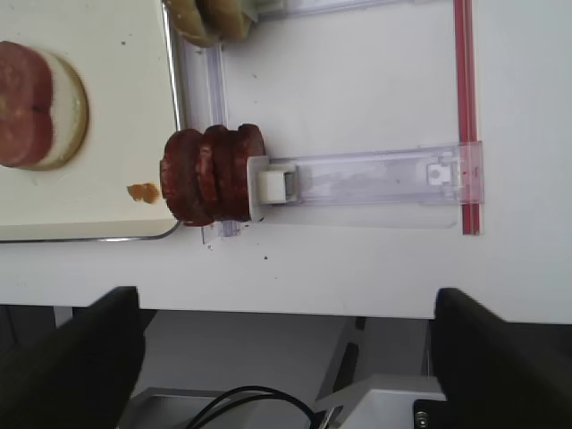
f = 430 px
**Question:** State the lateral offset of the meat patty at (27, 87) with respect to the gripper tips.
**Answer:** Left 18.5 centimeters

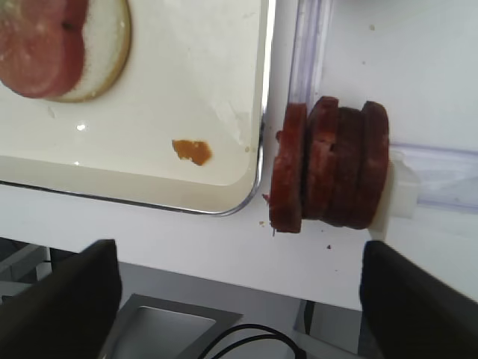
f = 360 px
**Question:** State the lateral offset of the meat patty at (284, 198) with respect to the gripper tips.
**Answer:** Right 1.8 centimeters

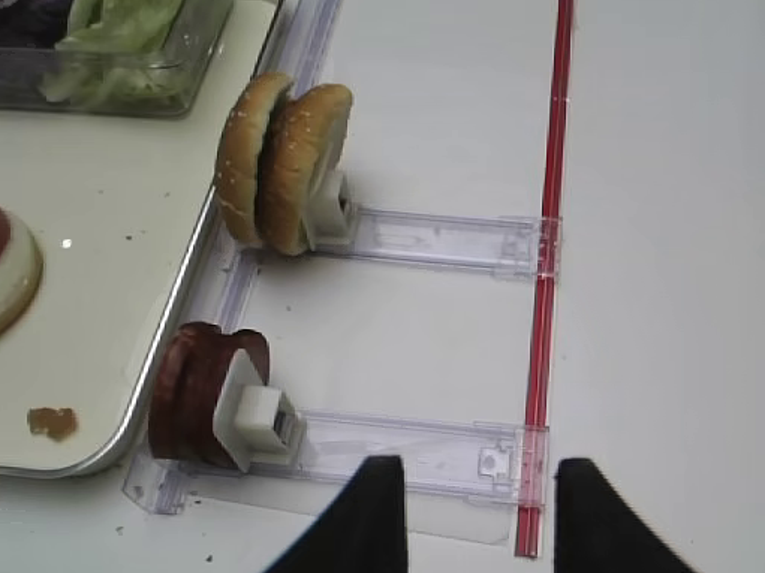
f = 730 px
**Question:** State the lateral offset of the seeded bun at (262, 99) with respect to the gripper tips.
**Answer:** Left 9.8 centimeters

